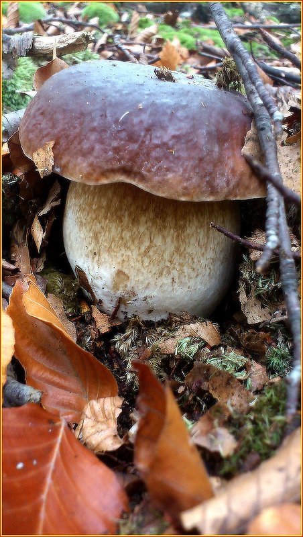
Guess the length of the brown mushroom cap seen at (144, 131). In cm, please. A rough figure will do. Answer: about 10 cm
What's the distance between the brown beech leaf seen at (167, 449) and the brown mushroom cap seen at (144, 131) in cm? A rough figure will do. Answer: about 13 cm
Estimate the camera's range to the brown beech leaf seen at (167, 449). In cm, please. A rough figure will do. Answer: about 16 cm
